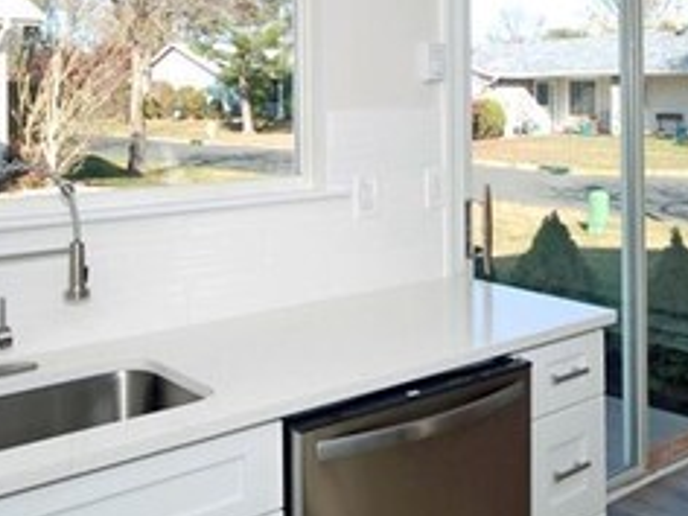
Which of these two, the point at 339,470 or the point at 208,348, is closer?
the point at 339,470

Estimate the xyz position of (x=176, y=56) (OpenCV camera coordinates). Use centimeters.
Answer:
(-42, -52, 237)

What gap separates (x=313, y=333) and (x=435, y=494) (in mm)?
491

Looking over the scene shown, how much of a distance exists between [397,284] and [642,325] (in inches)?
48.8

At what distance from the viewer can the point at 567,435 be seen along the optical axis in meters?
2.27

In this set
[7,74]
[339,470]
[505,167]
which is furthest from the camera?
[505,167]

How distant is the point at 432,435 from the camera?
192cm

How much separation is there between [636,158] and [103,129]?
6.53ft

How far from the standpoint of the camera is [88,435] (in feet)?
5.37

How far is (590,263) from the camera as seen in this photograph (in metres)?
3.25

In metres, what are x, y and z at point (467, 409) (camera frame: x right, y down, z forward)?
(0.28, 0.33, 1.97)

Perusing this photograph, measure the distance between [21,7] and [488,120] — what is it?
1.42 meters

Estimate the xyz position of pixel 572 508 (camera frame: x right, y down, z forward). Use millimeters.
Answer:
(595, 639, 2300)

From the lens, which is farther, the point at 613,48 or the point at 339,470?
the point at 613,48

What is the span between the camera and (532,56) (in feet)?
9.86

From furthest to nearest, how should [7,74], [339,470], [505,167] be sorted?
[505,167]
[7,74]
[339,470]

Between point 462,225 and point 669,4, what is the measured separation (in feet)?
4.70

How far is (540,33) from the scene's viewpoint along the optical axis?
3.01m

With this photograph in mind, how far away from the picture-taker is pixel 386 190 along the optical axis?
2641mm

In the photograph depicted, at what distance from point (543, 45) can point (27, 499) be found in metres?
2.20

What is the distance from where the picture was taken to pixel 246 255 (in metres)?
2.41

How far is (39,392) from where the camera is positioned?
79.7 inches

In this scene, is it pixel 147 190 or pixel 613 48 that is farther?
pixel 613 48
